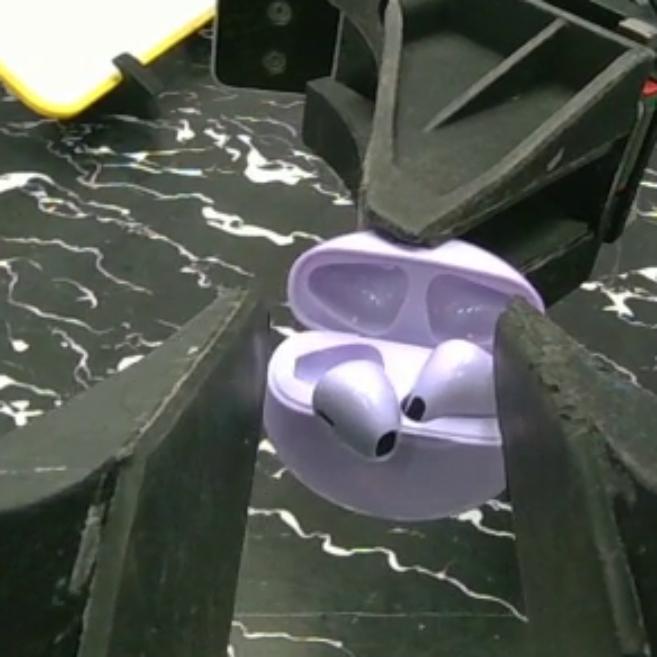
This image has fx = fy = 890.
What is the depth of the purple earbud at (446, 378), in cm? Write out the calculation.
Real size: about 1.2 cm
Edges: (444, 343), (449, 415)
Size in pixels = sqrt((449 - 444)^2 + (415 - 343)^2) = 72 px
Depth = focal length * real size / size in pixels = 890 * 1.2 / 72 = 14.8 cm
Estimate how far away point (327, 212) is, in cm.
47.4
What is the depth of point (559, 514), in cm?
9.7
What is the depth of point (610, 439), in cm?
8.5
